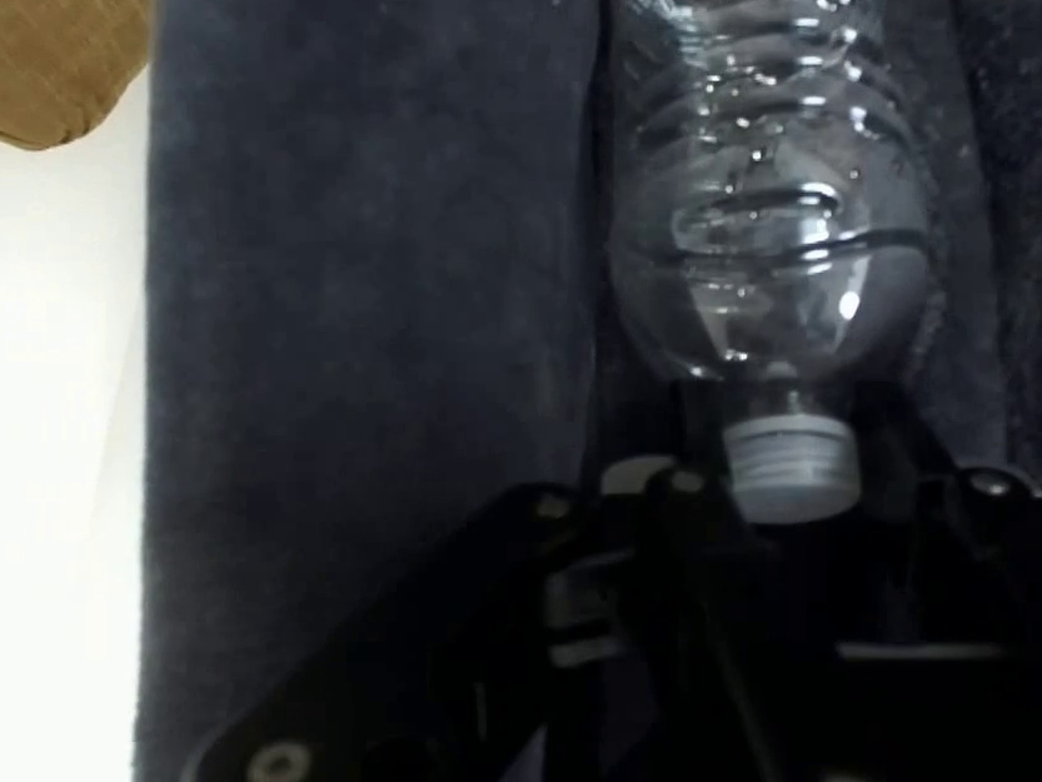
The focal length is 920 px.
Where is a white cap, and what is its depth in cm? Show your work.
Location: (791, 468)
Edges: (786, 414), (800, 522)
Size in the image = √((800 - 786)² + (522 - 414)²) = 109 px
Physical size ≈ 1.8 cm
Distance = focal length × physical size / size in the image = 920 × 1.8 / 109 = 15.2 cm
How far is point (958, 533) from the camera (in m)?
0.12
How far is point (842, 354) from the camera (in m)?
0.15
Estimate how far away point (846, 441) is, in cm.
15.4
